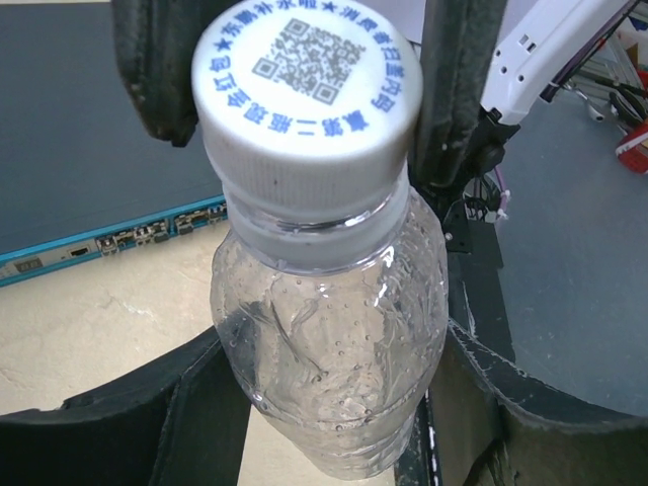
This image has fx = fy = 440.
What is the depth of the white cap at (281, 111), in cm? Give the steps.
Physical span ≈ 2.6 cm
Endpoints: (198, 111), (418, 111)
Span in the image = 418 - 198 = 220 px
Depth = focal length × physical span / span in the image = 440 × 2.6 / 220 = 5.2 cm
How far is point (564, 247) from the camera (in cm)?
60.1
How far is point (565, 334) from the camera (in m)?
0.522
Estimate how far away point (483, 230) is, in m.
0.557
